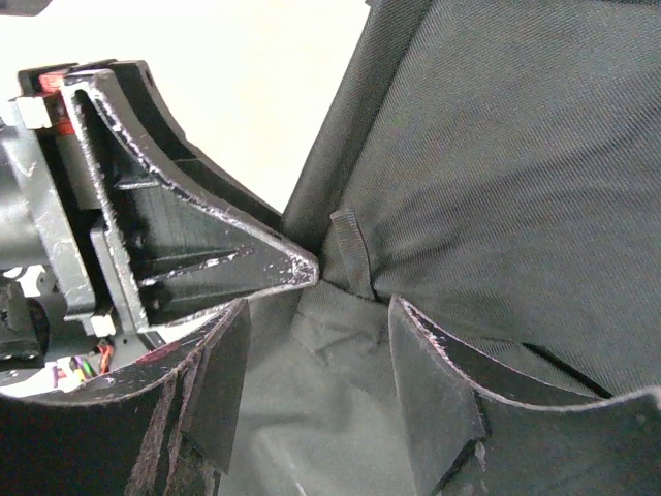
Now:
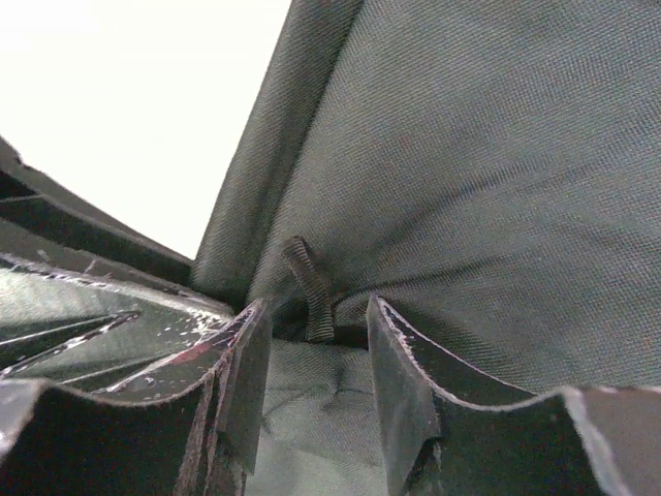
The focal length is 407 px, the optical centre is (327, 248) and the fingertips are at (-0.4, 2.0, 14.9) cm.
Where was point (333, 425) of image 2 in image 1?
[378, 369]
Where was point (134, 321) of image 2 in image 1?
[250, 256]
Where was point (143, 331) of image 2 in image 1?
[254, 264]
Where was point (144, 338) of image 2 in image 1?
[254, 270]
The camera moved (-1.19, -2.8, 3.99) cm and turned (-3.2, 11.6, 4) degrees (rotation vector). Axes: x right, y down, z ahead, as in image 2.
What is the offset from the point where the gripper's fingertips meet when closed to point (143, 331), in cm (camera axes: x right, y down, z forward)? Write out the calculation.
In image 1: (254, 264)
Lens distortion: small
Corrected for the turn = (254, 264) rotated by (3.2, -11.6, -4) degrees = (165, 250)
Shift in y = 250 - 331 = -81 px
Pixels from centre = 250 - 248 = 2 px
Depth = (focal length * move down - pixels from centre * move ahead) / shift = (407 * (-2.8) - 2 * 3.99) / (-81) = (-1139.6 - 7.98) / (-81) = -1147.58 / (-81) = 14.2 cm
Right of the camera = (x - centre x) * depth / focal length = (143 - 327) * 14.2 / 407 = -6.4 cm
Down from the camera = (y - centre y) * depth / focal length = (331 - 248) * 14.2 / 407 = 2.9 cm
From the fingertips = (right, down, depth) - fingertips = (-6.4, 2.9, 14.2) - (-0.4, 2.0, 14.9) = (-6.0, 0.9, -0.7) cm
Between the fingers? no
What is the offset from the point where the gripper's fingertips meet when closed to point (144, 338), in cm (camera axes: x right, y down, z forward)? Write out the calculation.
In image 1: (254, 270)
Lens distortion: small
Corrected for the turn = (254, 270) rotated by (3.2, -11.6, -4) degrees = (166, 256)
Shift in y = 256 - 338 = -82 px
Pixels from centre = 256 - 248 = 8 px
Depth = (focal length * move down - pixels from centre * move ahead) / shift = (407 * (-2.8) - 8 * 3.99) / (-82) = (-1139.6 - 31.92) / (-82) = -1171.52 / (-82) = 14.3 cm
Right of the camera = (x - centre x) * depth / focal length = (144 - 327) * 14.3 / 407 = -6.4 cm
Down from the camera = (y - centre y) * depth / focal length = (338 - 248) * 14.3 / 407 = 3.2 cm
From the fingertips = (right, down, depth) - fingertips = (-6.4, 3.2, 14.3) - (-0.4, 2.0, 14.9) = (-6.0, 1.2, -0.6) cm
Between the fingers? no
